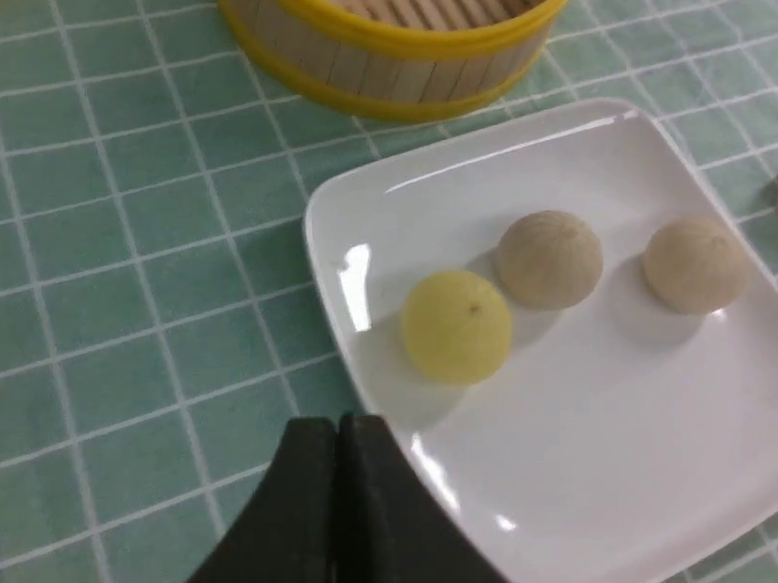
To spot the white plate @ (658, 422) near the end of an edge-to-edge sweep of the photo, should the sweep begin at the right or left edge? left
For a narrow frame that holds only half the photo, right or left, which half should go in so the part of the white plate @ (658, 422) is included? right
